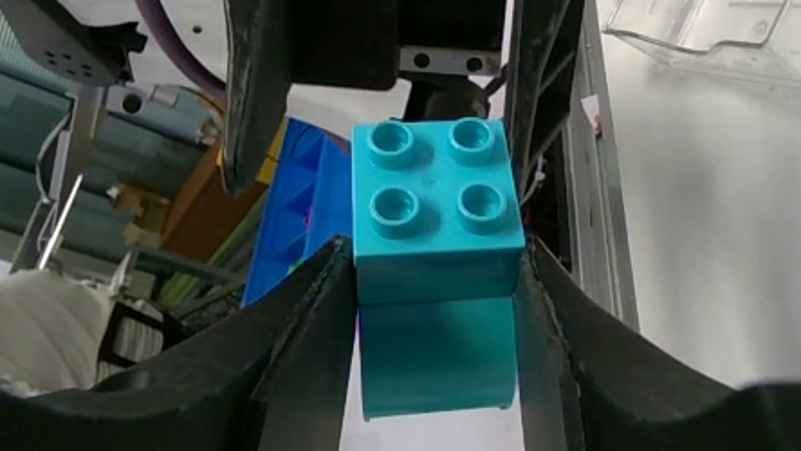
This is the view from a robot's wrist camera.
[request] To pick up the cyan block near x=439, y=235, how wide is it across, in millimetres? A rough figure will do. Return JSON.
[reply] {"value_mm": 31}
